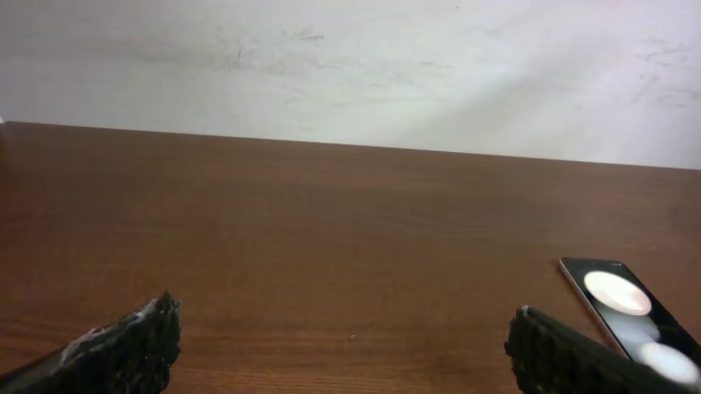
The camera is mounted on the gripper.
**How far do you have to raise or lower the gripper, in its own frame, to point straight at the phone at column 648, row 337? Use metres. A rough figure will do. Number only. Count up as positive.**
-0.17

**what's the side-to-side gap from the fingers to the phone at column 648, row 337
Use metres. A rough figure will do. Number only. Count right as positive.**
0.26

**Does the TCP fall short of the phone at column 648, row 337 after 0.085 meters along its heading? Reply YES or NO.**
YES

